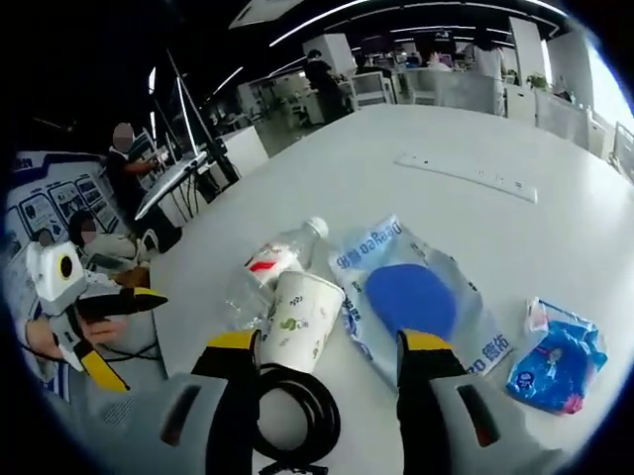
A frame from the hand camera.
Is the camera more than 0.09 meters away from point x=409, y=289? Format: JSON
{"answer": true}

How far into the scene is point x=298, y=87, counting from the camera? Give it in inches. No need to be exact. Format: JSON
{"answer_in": 151}

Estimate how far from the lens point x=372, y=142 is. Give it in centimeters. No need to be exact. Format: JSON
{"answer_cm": 51}

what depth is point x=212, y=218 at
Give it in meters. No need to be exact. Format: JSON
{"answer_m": 0.48}

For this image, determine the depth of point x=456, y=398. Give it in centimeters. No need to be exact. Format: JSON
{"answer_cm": 5}

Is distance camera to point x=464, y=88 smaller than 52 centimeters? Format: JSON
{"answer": false}

